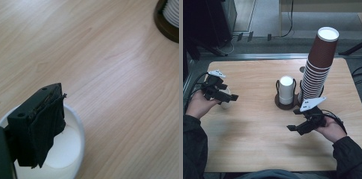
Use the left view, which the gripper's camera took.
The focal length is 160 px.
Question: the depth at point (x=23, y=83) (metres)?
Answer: 0.245 m

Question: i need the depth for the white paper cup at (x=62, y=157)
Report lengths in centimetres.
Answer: 21.0 cm

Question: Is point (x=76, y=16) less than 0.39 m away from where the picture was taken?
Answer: Yes

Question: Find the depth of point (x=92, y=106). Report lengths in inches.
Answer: 9.0 in

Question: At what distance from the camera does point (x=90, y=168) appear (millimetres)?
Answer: 203 mm

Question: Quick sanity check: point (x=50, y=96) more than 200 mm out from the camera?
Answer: No

